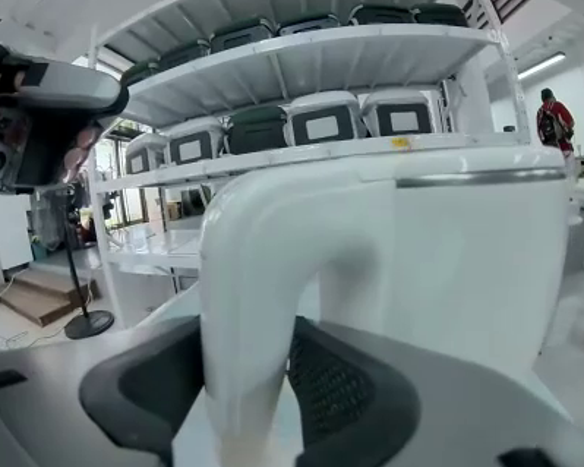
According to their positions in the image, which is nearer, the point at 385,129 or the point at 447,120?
the point at 385,129

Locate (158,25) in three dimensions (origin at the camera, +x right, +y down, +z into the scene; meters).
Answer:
(-0.676, -1.113, 0.739)

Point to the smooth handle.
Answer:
[248,322]

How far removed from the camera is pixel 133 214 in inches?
197.45

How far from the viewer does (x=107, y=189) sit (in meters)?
0.844

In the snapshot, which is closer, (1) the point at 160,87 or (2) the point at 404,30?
(2) the point at 404,30

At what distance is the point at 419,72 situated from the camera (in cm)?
95.8

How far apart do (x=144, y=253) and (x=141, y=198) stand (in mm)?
5613

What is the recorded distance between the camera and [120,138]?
4343 millimetres

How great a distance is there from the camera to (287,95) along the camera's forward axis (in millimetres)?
1162

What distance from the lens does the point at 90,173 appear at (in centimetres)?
82.1

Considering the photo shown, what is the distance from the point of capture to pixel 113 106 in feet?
0.356

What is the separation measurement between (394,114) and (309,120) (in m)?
0.363

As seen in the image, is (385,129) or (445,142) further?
(385,129)

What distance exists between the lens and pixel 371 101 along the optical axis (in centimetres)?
82.9

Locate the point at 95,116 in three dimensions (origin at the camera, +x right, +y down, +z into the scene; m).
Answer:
(-0.145, -0.086, 0.112)

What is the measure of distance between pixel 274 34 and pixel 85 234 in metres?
4.729

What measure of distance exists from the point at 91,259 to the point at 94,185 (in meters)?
2.240
